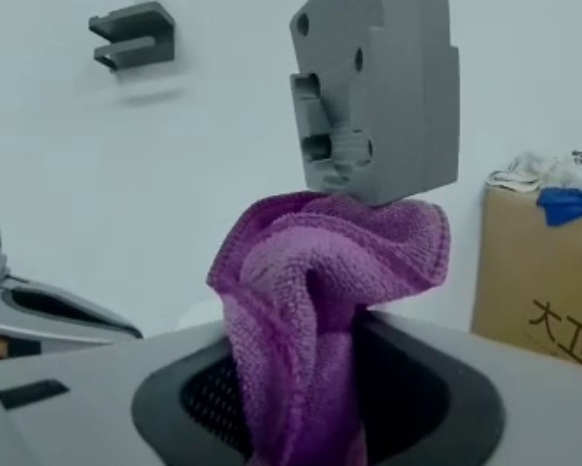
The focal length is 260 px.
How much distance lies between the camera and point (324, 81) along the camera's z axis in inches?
3.93

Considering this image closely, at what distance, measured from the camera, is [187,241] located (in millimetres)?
585

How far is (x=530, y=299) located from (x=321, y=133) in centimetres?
60.6

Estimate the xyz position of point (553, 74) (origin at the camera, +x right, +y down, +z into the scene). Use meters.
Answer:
(0.746, -0.428, 0.447)

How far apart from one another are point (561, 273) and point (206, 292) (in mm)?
735

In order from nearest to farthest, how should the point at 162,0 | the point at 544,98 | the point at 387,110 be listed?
1. the point at 387,110
2. the point at 162,0
3. the point at 544,98

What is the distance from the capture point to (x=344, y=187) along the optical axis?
0.342 feet

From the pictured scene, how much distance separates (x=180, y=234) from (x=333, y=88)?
0.554 meters

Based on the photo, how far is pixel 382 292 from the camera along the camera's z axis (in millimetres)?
78

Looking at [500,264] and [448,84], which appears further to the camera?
[500,264]

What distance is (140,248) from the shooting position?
1.934 ft

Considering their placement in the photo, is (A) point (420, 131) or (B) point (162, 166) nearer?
(A) point (420, 131)

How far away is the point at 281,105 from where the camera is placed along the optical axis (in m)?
0.502

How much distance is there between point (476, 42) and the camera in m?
0.443

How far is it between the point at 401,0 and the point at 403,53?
0.020m

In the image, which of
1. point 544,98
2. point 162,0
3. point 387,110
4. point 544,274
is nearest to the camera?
point 387,110

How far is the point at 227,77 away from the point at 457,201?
60.6cm

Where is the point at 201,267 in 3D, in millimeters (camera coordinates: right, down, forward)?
(-204, 82, 603)

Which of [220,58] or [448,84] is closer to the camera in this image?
[448,84]

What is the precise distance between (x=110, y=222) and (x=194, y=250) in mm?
214

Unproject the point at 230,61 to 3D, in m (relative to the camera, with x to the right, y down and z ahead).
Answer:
(-0.134, -0.347, 0.474)

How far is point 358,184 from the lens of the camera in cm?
9.8

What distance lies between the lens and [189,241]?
585 millimetres
